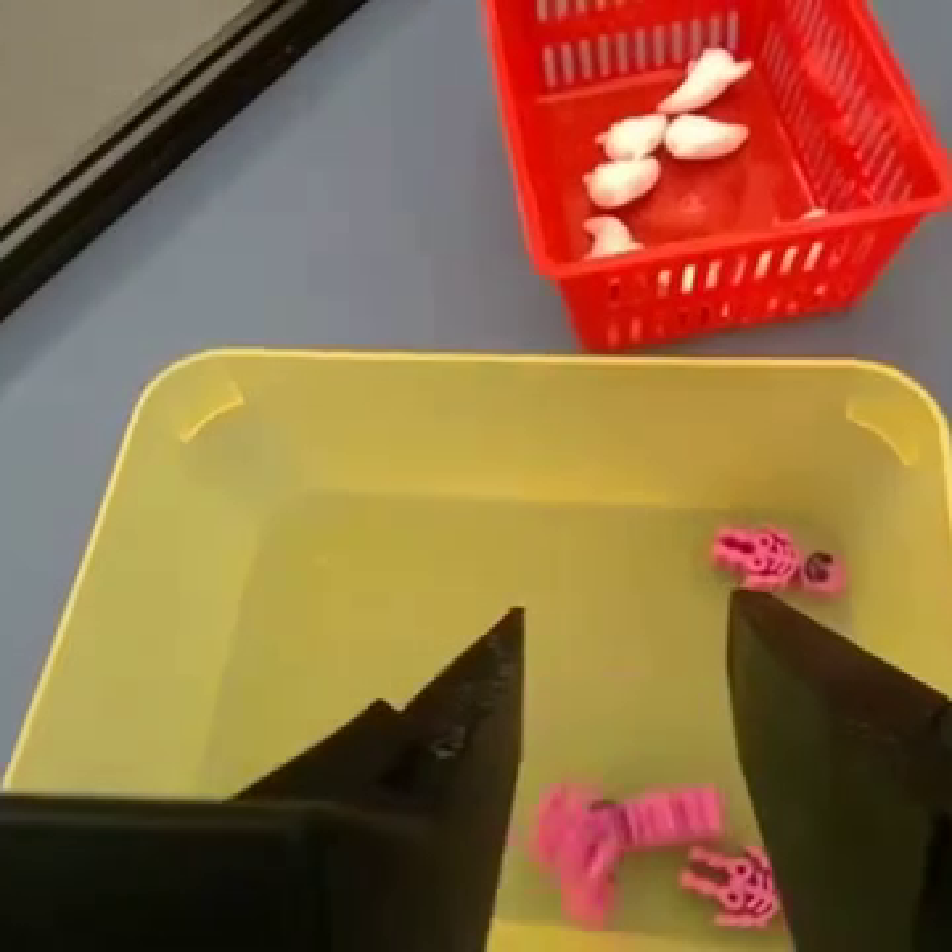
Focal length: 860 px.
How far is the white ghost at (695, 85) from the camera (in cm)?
30.6
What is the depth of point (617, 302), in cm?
24.3
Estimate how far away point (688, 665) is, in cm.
22.7
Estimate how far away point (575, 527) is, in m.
0.247
